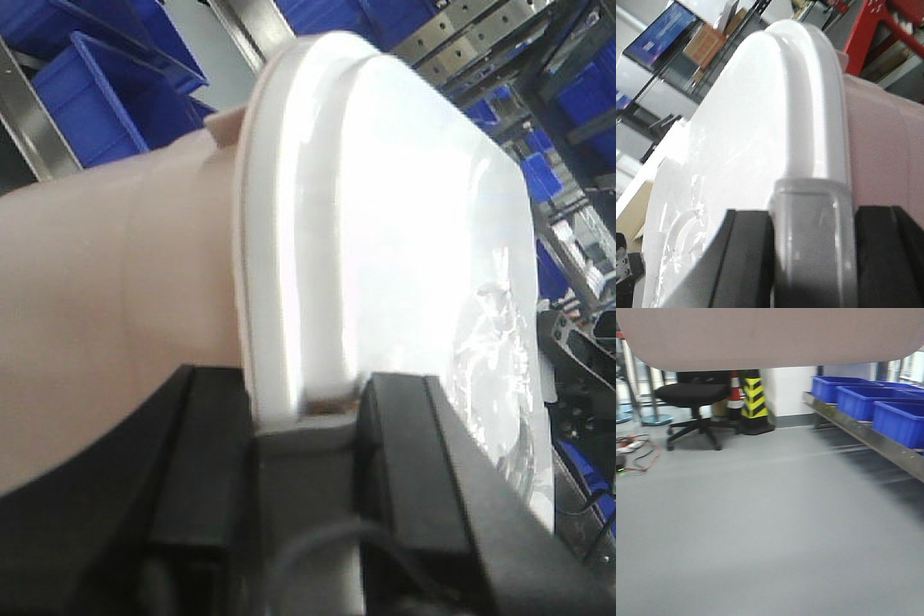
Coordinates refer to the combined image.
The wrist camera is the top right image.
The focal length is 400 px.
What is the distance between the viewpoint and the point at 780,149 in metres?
0.117

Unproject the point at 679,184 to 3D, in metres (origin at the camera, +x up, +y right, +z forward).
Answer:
(-0.019, -0.058, 0.265)

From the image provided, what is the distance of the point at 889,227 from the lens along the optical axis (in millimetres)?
95

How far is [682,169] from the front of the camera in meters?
0.268

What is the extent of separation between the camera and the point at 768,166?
0.137m

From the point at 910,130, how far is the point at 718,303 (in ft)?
0.320

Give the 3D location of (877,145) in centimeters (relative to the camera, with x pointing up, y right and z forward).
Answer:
(0.3, 3.3, 12.0)

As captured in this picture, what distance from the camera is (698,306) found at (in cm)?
7.6

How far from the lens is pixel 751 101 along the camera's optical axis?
0.163m

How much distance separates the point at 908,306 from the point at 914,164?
6.8cm

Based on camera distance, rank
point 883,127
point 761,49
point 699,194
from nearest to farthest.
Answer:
1. point 883,127
2. point 761,49
3. point 699,194

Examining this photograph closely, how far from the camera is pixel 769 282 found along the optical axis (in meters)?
0.091

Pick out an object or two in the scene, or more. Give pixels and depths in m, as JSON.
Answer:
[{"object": "grey handle", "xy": [813, 223], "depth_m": 0.103}]

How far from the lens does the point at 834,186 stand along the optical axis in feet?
0.360

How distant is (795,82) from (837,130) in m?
0.023

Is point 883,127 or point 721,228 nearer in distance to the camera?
point 721,228

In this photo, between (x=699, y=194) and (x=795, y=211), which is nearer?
(x=795, y=211)

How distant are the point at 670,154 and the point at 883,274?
0.878 ft
